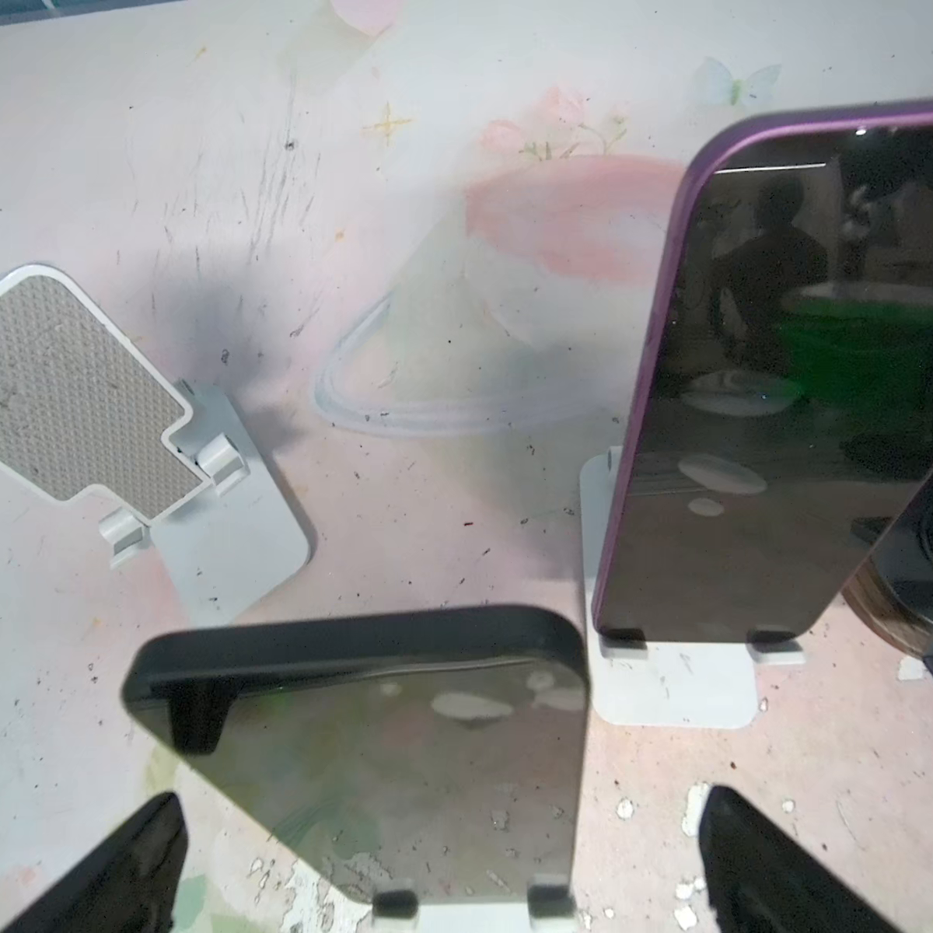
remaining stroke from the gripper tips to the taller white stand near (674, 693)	9cm
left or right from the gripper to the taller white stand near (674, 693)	right
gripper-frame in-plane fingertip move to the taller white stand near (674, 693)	right by 10cm; down by 7cm
